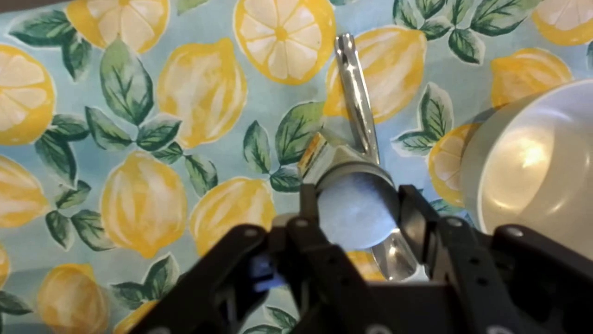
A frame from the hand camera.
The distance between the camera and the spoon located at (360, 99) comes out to twenty-seven centimetres.
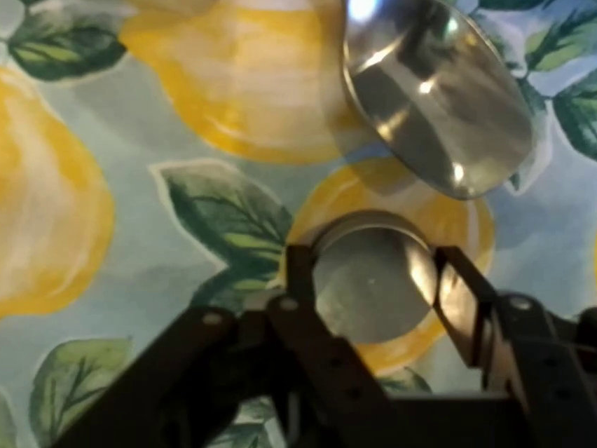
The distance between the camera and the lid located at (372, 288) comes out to sixteen centimetres.
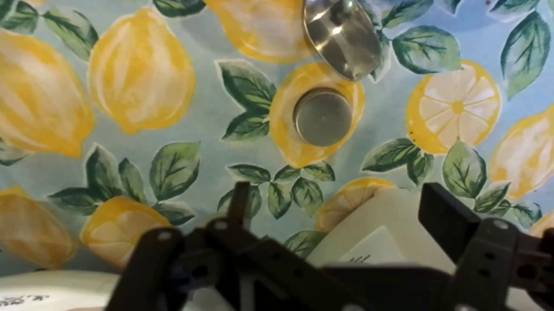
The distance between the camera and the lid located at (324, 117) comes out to twenty-three centimetres.
